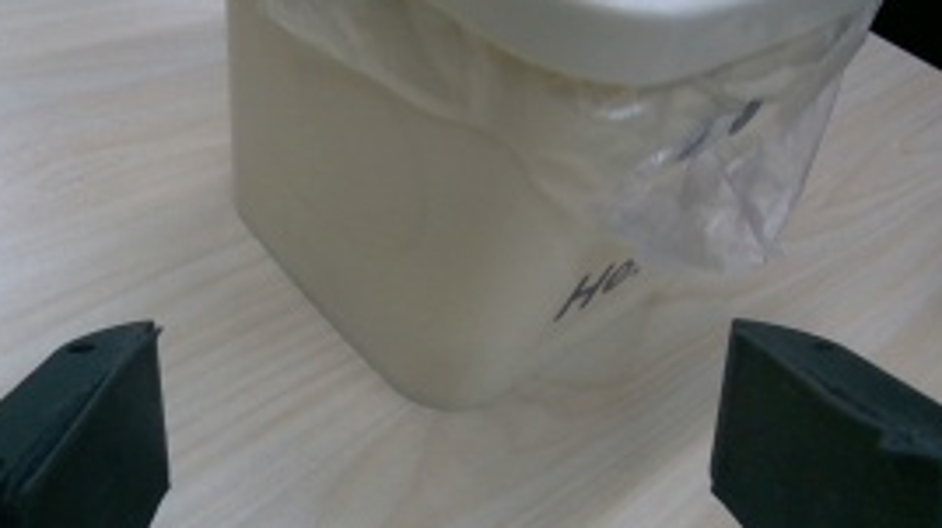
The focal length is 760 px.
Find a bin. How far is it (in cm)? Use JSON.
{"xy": [520, 141], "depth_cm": 16.6}
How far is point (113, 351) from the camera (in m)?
0.086
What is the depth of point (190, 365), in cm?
25.2
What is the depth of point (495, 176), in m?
0.179
